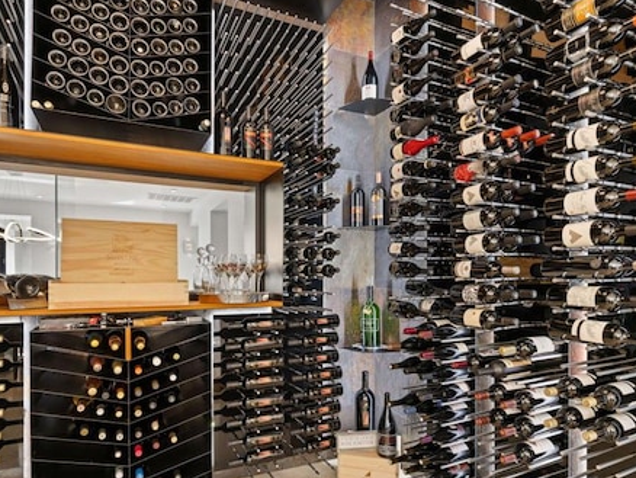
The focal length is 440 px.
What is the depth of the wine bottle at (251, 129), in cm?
230.1
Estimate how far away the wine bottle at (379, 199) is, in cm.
267.4
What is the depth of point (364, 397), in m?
2.719
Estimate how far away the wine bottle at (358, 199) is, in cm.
270.5
